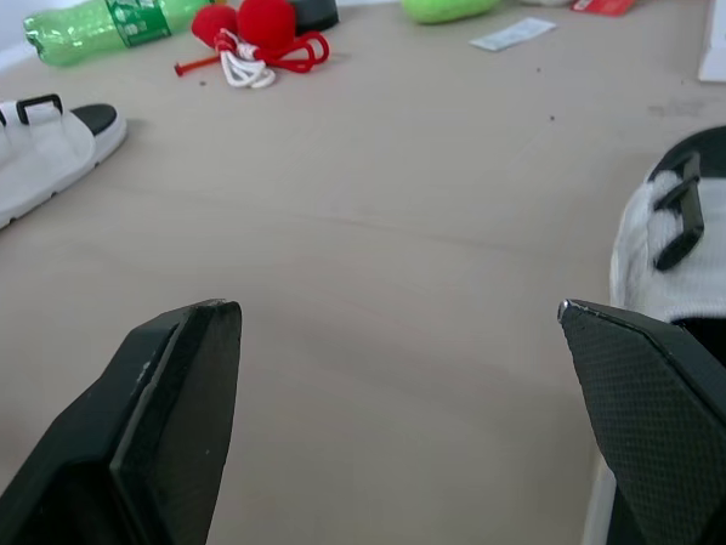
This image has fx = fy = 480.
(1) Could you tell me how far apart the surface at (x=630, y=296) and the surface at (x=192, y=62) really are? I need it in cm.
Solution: Around 49.7 centimeters, point to point.
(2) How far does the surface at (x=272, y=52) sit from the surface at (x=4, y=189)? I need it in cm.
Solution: I'd say 26.6 centimeters.
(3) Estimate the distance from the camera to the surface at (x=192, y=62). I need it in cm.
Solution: Estimated at 49.6 centimeters.
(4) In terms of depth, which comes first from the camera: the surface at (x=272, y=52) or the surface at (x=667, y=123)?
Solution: Should be the surface at (x=667, y=123).
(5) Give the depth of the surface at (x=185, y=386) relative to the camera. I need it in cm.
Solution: 6.5 centimeters or so.
